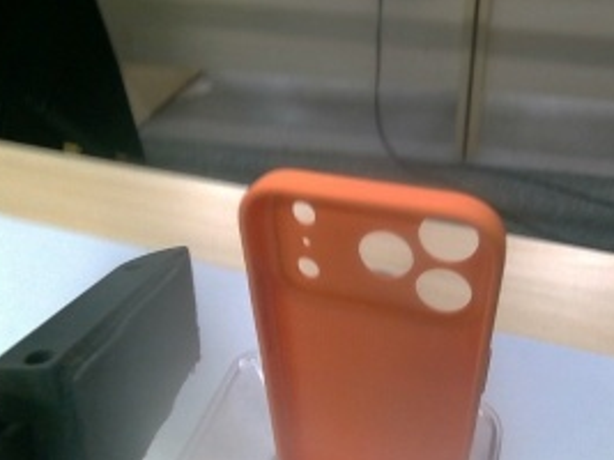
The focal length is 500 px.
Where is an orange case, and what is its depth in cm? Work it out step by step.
Pixel: (373, 323)
Opposite edges: (258, 332), (486, 363)
Size in the image = √((486 − 258)² + (363 − 332)²) = 230 px
True size ≈ 7.4 cm
Depth = focal length × true size / size in the image = 500 × 7.4 / 230 = 16.1 cm
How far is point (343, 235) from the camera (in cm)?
14.4
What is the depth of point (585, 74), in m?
1.276
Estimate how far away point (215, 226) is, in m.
0.387
